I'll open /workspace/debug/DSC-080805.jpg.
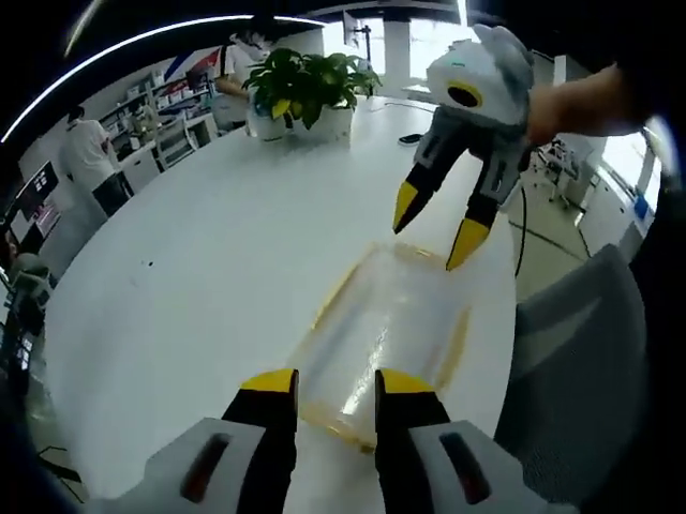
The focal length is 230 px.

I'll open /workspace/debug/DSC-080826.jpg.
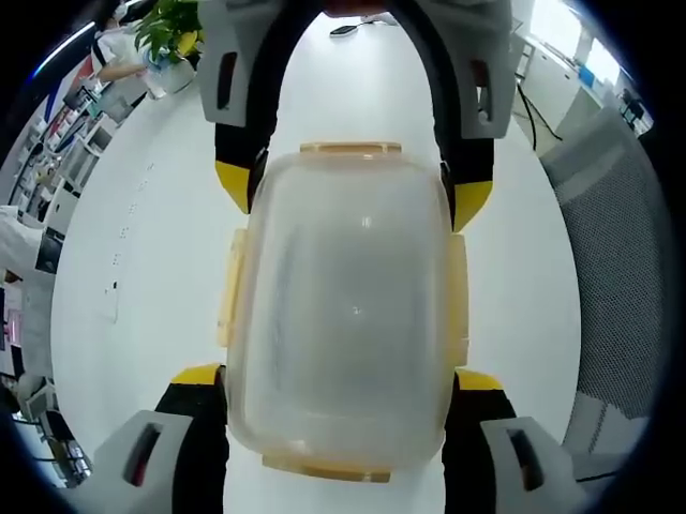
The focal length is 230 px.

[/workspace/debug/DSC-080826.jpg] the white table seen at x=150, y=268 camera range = 201 mm
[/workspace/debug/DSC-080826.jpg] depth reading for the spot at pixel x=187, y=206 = 219 mm
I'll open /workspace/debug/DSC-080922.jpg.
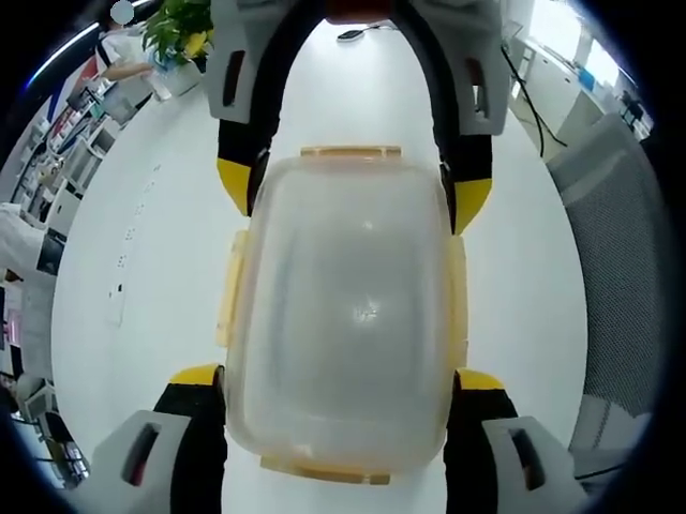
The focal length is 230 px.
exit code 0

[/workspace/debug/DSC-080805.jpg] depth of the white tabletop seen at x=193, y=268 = 318 mm
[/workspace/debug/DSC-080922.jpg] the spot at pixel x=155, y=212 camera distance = 234 mm
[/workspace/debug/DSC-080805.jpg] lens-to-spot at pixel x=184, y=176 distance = 606 mm
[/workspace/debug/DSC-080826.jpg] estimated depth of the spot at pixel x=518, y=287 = 156 mm
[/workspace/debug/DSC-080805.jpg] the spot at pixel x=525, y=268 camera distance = 1250 mm
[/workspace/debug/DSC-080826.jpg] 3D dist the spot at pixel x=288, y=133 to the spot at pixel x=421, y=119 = 161 mm
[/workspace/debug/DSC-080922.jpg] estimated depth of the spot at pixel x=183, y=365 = 165 mm
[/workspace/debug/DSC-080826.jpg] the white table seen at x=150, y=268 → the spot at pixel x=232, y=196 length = 194 mm
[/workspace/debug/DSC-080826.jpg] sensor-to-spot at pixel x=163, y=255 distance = 203 mm
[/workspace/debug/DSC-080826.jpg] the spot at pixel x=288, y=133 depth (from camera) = 232 mm
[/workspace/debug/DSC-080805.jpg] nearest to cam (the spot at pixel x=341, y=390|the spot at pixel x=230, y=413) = the spot at pixel x=230, y=413
